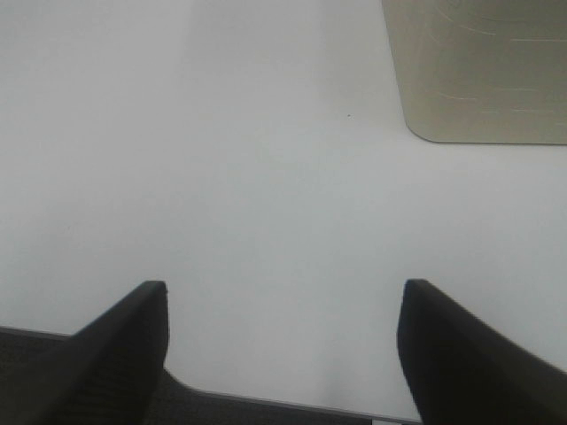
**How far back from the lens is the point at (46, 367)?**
The depth is 7.7 centimetres.

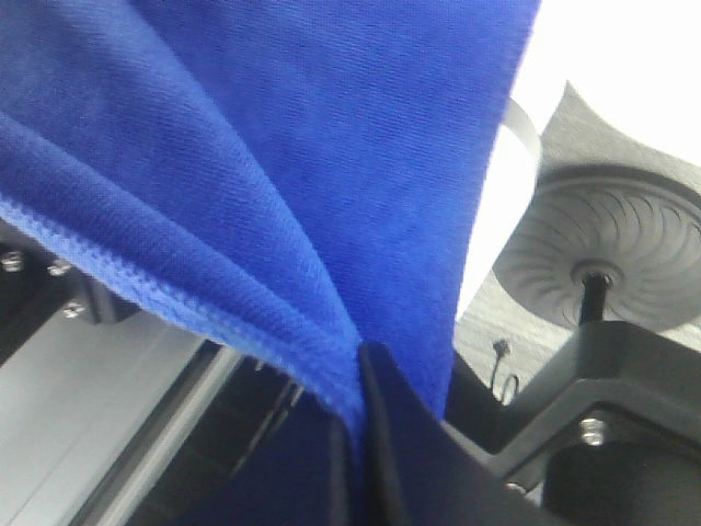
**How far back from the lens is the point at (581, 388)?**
The depth is 19.6 centimetres.

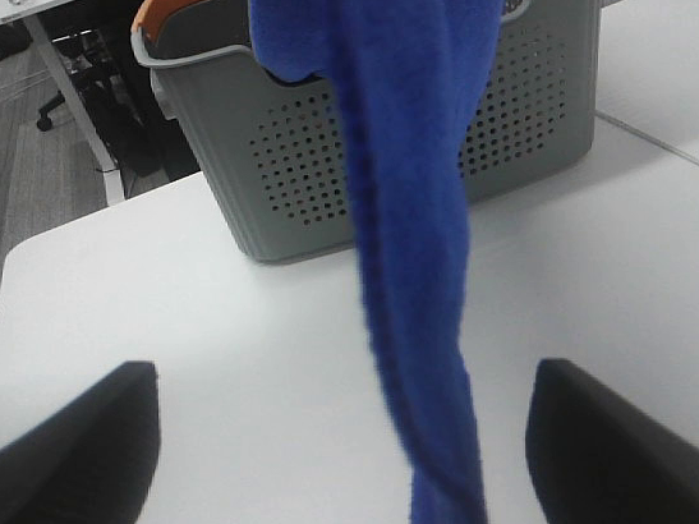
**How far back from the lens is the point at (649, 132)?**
The depth is 48.9 centimetres.

